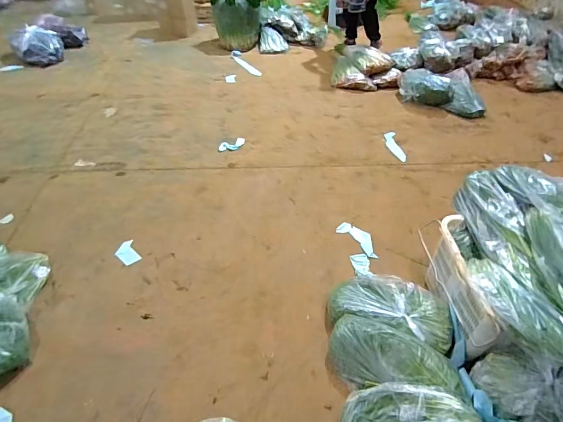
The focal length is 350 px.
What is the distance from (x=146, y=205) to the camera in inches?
85.62

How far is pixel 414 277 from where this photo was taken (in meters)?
1.78

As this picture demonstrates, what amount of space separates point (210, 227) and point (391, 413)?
129.1 centimetres

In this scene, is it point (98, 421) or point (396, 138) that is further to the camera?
point (396, 138)

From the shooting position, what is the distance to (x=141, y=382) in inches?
53.45

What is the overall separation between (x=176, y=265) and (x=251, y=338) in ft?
1.93

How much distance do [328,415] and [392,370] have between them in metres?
0.28

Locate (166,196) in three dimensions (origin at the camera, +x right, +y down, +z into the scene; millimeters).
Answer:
(-720, -93, 2209)

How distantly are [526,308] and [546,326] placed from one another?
0.239ft

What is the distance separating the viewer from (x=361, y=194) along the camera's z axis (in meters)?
2.14

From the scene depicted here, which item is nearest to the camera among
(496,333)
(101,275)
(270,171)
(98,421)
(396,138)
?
(496,333)

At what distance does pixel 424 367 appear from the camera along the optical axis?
121.9 cm

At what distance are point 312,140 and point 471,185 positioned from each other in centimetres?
140.5

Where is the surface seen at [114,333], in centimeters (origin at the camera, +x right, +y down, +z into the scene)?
(-72.2, 53.2, 152.1)

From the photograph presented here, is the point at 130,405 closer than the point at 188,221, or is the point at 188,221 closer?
the point at 130,405

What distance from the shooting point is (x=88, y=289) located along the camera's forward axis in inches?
68.60

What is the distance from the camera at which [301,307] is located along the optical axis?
1593 millimetres

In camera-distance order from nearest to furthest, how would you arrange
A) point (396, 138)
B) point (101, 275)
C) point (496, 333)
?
point (496, 333)
point (101, 275)
point (396, 138)

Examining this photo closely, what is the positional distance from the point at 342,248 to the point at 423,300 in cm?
52.4

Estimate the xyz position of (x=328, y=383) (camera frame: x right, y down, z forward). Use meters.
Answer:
(0.178, 0.656, 1.339)

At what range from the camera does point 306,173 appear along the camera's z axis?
2.29 metres

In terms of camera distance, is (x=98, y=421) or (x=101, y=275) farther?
(x=101, y=275)

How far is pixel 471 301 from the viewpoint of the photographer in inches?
49.82
